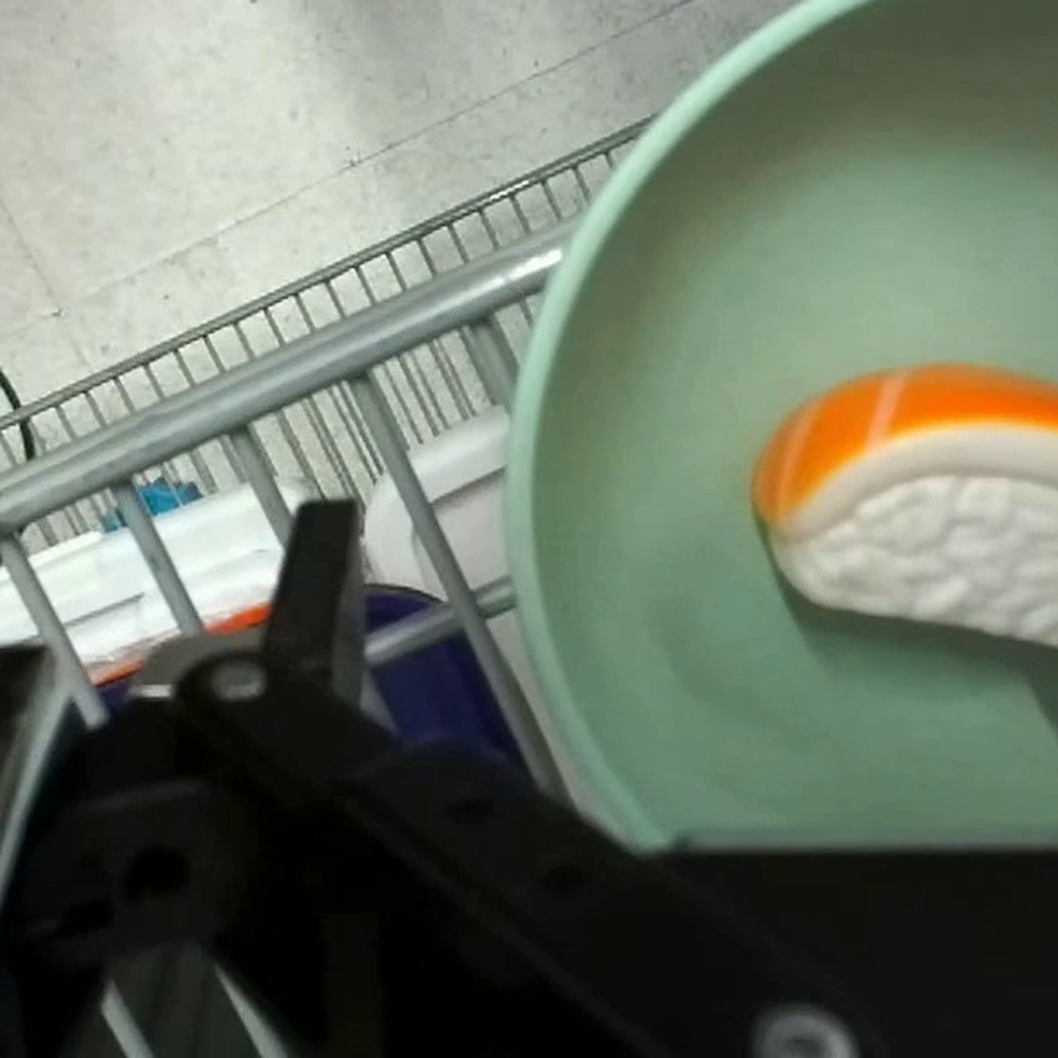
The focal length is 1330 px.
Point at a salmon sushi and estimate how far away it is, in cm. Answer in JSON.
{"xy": [937, 466], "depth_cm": 16.4}
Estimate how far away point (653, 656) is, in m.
0.178
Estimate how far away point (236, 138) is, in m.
0.885
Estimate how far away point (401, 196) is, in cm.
89.1
